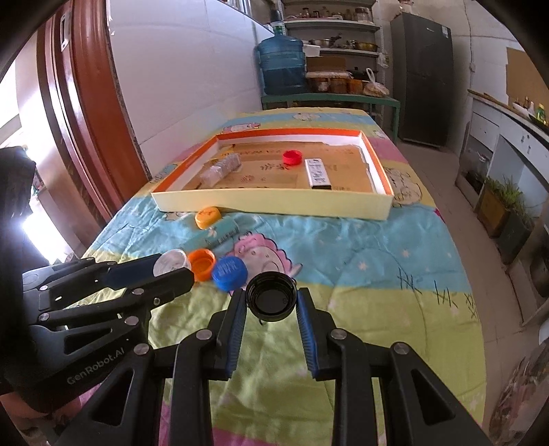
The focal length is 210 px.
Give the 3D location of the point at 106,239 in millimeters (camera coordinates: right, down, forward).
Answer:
(-255, -1, 251)

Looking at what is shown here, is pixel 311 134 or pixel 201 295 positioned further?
pixel 311 134

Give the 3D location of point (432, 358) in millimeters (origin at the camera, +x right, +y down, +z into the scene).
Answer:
(117, 87, 101)

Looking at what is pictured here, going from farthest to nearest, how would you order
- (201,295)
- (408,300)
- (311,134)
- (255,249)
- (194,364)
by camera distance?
(311,134) → (255,249) → (201,295) → (408,300) → (194,364)

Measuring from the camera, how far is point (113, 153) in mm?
284

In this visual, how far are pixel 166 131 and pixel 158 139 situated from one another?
35 mm

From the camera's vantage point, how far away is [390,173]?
0.278 meters

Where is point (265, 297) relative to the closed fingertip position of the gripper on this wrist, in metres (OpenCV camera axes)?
(-0.005, -0.001, -0.002)

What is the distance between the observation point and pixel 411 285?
0.148m

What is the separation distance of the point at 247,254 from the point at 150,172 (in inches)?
13.54

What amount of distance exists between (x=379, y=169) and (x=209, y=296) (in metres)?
0.243

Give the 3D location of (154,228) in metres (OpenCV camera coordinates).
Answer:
(-0.153, -0.015, 0.243)

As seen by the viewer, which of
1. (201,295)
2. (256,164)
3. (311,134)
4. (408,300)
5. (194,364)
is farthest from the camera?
(311,134)

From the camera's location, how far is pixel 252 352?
0.132m

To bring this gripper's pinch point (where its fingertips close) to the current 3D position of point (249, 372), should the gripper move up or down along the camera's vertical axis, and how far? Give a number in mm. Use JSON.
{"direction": "down", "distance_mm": 52}

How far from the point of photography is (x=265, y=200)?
0.222 meters

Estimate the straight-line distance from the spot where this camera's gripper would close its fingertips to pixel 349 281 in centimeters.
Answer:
7.1

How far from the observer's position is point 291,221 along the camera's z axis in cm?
21.9

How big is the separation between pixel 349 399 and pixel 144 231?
0.948ft

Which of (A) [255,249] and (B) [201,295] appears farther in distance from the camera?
(A) [255,249]

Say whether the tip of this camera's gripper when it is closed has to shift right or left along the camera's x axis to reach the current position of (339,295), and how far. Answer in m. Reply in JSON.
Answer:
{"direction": "right", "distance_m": 0.052}

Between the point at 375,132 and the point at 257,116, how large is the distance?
16.03 inches

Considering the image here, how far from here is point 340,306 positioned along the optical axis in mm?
149

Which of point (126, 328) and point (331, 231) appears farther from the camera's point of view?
point (331, 231)

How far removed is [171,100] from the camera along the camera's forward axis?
0.391 metres

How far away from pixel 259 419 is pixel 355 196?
205 mm

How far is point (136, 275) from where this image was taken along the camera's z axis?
0.138 m
